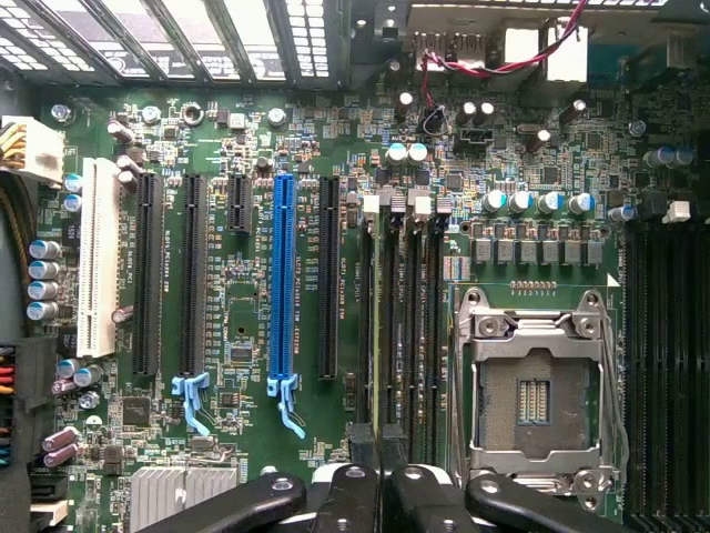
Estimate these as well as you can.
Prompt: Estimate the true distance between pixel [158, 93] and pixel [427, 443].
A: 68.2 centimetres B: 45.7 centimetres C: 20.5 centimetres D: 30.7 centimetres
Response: C: 20.5 centimetres

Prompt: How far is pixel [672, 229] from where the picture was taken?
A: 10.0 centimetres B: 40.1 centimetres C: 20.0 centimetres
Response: C: 20.0 centimetres

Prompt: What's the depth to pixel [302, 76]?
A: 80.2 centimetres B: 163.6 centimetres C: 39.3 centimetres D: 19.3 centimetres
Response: D: 19.3 centimetres

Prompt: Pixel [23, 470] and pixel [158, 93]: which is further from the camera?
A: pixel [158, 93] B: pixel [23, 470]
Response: A: pixel [158, 93]

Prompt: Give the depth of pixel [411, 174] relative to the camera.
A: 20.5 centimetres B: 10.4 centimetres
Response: A: 20.5 centimetres

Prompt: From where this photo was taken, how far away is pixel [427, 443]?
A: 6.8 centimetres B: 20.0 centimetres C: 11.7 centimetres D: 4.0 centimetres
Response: B: 20.0 centimetres

